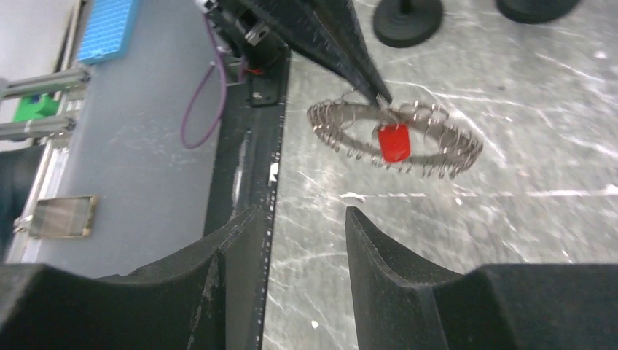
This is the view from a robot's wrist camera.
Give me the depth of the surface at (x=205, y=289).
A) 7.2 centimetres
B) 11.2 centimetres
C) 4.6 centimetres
A

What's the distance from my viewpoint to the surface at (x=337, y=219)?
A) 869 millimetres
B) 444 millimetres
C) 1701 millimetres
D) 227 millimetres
B

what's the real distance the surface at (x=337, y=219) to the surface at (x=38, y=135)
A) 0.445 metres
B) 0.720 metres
B

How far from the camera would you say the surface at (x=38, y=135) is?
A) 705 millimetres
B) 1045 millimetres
A

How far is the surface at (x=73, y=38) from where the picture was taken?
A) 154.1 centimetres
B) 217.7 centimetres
B

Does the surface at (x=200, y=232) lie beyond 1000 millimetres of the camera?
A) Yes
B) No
B

